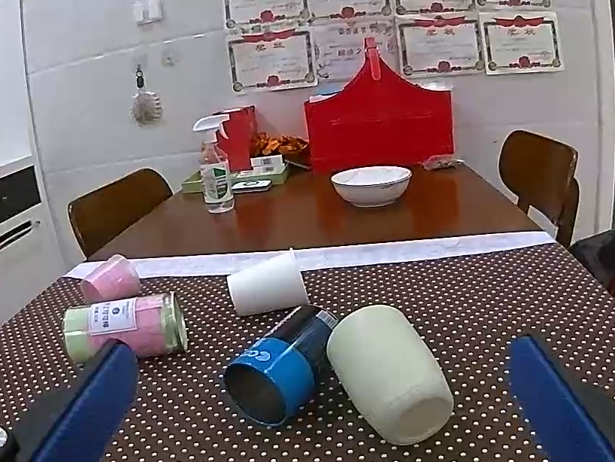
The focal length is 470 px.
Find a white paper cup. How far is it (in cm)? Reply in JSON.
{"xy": [268, 284], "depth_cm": 53.9}
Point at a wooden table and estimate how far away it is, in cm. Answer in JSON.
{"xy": [397, 215], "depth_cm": 87.5}
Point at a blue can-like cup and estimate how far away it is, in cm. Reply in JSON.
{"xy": [279, 365], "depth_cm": 35.4}
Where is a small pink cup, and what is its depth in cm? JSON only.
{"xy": [110, 278], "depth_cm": 58.9}
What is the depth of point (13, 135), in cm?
152.0
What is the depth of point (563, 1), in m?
1.300
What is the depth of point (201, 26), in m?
1.403
